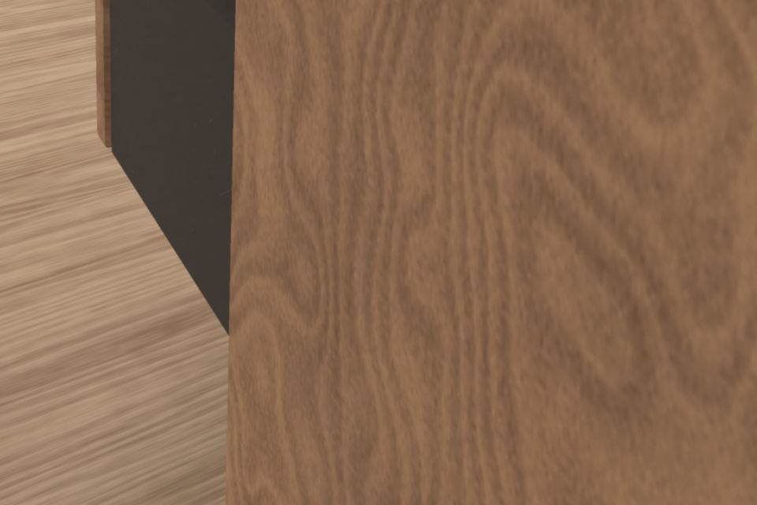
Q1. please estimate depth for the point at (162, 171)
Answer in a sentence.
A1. The estimated depth of the point at (162, 171) from the camera is 427 mm.

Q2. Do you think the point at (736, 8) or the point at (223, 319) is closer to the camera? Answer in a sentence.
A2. Of the point at (736, 8) and the point at (223, 319), the shallower in depth is the point at (736, 8).

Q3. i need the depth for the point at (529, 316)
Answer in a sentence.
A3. The point at (529, 316) appears at a camera distance of 197 mm.

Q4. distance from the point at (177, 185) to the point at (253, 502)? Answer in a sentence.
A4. Going straight from the point at (177, 185) to the point at (253, 502) covers 111 mm.

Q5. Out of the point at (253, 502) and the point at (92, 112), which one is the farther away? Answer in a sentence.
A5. Of the point at (253, 502) and the point at (92, 112), the one with the larger depth is the point at (92, 112).

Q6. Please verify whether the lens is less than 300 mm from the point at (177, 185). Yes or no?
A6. no

